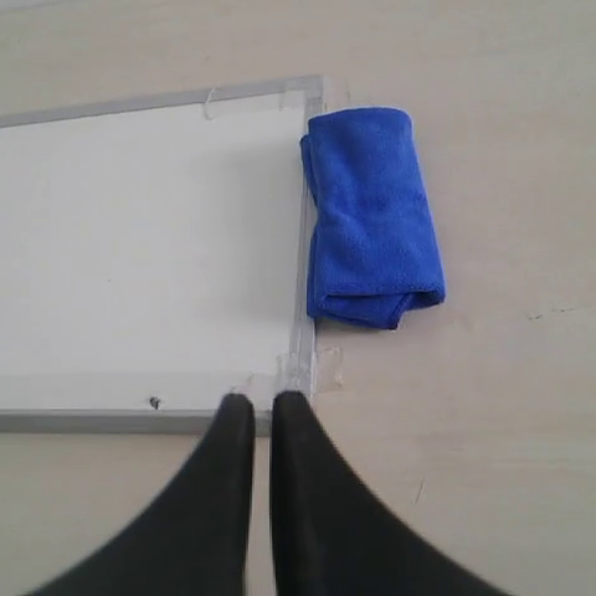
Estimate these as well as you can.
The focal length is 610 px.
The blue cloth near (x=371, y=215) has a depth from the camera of 0.415 metres.
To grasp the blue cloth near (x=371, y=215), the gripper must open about 0.079 metres.
